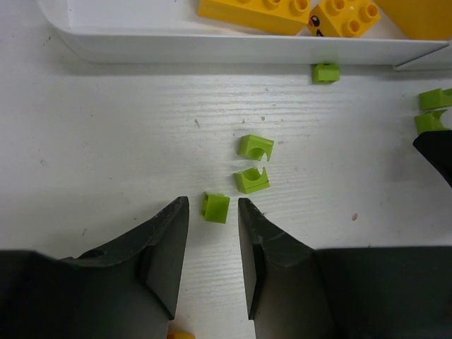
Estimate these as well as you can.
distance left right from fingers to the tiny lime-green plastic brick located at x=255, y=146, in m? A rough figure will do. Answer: Right 0.02 metres
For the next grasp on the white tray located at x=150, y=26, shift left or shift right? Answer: Left
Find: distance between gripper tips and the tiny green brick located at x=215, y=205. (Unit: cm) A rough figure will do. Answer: Roughly 2 centimetres
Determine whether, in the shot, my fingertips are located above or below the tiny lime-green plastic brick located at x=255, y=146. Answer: Below
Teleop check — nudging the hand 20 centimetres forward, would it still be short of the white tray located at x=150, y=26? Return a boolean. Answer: False
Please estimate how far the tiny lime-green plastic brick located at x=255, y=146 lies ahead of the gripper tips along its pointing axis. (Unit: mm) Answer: Roughly 34 millimetres
